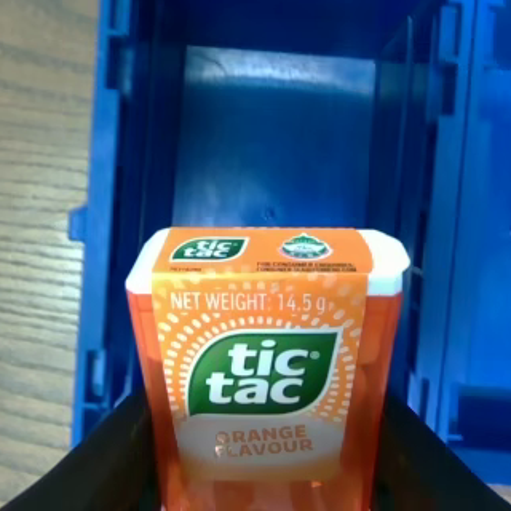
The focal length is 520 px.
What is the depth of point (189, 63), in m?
0.21
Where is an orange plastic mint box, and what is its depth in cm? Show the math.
Position in the image: (264, 305)
Edges: (142, 369), (387, 369)
Span in pixels = 387 − 142 = 245 px
True span ≈ 3.6 cm
Distance = focal length × true span / span in pixels = 520 × 3.6 / 245 = 7.6 cm
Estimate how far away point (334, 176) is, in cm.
21.6
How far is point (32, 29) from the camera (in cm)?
22.2
